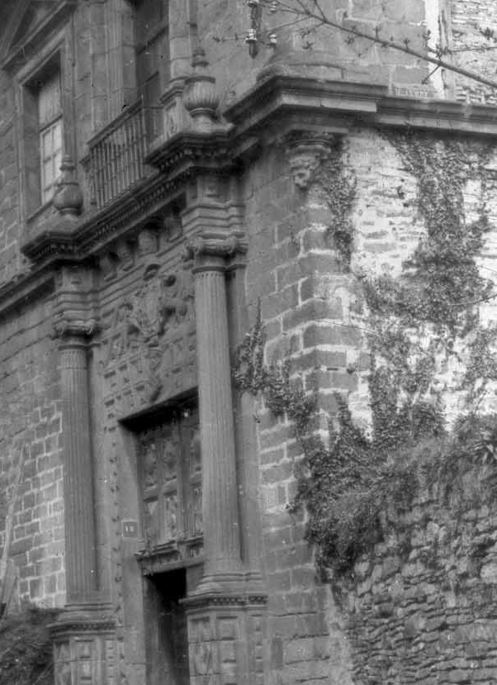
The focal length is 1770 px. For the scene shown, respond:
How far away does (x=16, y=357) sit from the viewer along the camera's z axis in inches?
757

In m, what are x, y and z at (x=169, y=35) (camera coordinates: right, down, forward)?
(-0.72, -2.79, 16.04)

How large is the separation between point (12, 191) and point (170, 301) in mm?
4657

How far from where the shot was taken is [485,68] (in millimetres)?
14792

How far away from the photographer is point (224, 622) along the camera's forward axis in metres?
13.9

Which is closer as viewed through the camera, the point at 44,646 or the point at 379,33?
the point at 379,33

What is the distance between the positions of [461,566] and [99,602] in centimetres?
595

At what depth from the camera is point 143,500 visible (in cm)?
1662

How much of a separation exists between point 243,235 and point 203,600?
3006 millimetres

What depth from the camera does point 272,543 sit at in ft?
46.0

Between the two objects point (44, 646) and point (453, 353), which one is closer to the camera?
point (453, 353)

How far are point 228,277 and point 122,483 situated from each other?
112 inches

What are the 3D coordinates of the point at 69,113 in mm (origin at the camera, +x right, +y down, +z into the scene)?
(-1845, -2362, 18158)

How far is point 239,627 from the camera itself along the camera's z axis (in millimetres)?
13899

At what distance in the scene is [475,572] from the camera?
11430 millimetres

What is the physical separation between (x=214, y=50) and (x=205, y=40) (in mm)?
231

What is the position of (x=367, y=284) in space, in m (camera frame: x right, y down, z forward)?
(0.93, -0.45, 13.81)

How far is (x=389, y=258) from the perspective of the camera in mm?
13961

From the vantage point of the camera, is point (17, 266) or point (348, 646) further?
point (17, 266)

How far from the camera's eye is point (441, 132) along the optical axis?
14303 millimetres

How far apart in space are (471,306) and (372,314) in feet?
2.84
